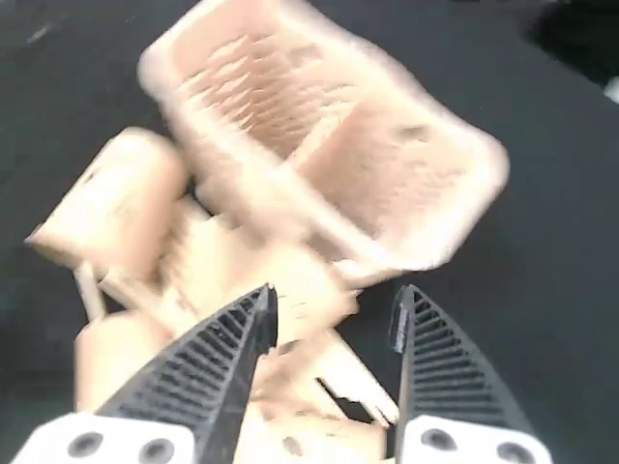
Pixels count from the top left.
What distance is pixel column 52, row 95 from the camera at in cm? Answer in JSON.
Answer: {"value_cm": 33.8}
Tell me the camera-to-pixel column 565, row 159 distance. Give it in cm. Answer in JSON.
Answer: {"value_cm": 36.1}
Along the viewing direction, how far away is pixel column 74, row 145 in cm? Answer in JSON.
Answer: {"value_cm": 33.1}
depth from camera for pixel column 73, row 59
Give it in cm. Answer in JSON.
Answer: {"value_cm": 34.5}
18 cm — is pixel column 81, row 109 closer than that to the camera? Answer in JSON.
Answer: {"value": false}
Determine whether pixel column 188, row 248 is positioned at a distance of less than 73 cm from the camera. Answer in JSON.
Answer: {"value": true}
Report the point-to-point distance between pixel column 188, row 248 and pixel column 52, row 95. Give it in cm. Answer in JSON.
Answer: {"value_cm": 16.0}
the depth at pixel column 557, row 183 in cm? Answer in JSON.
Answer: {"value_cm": 35.7}
